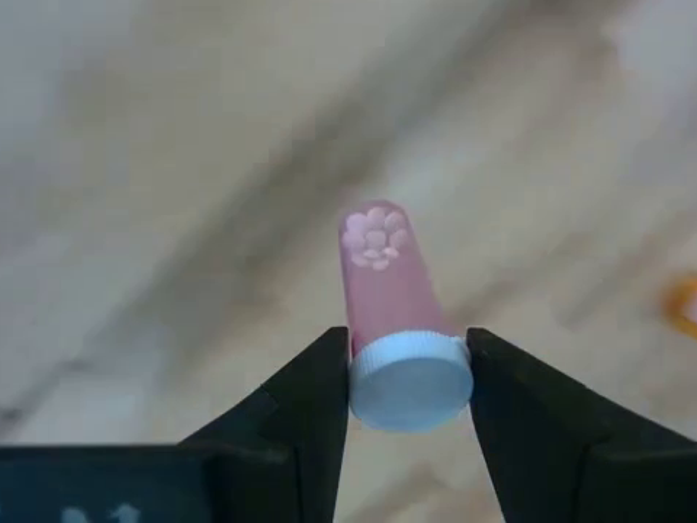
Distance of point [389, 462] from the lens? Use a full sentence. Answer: From the viewpoint of this photo, point [389, 462] is 0.310 m away.
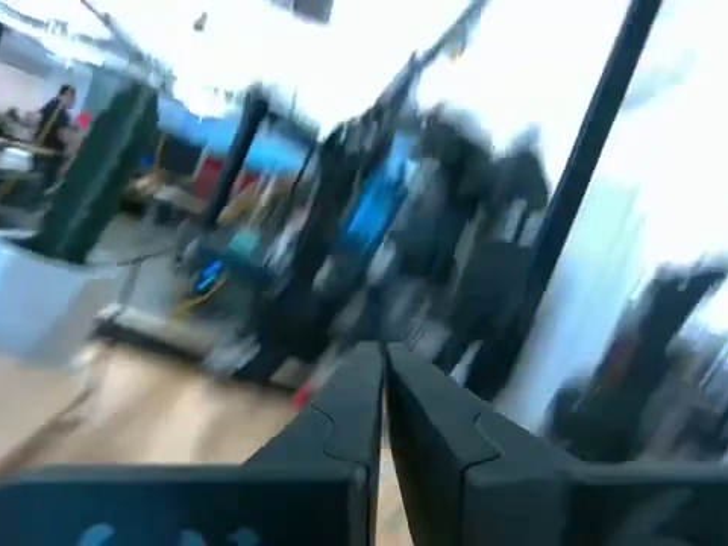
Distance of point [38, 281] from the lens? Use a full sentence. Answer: From the viewpoint of this photo, point [38, 281] is 0.566 m away.
